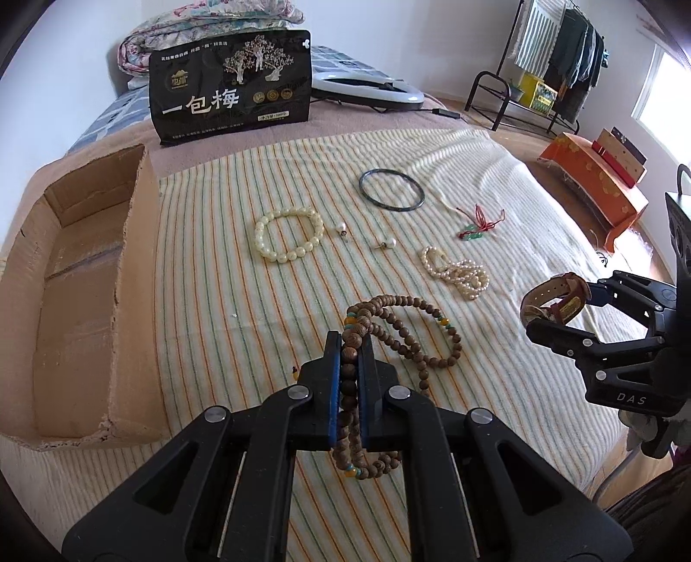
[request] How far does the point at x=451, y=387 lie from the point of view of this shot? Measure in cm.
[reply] 15.7 centimeters.
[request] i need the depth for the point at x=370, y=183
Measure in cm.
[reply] 26.6 centimeters.
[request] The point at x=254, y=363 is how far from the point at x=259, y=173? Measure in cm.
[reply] 19.6 centimeters.
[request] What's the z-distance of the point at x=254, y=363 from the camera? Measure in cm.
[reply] 15.1 centimeters.
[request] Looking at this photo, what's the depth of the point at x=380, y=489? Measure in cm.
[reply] 11.6 centimeters.
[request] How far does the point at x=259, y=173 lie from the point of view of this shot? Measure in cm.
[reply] 25.8 centimeters.
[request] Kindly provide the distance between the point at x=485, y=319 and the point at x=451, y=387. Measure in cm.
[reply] 6.7 centimeters.
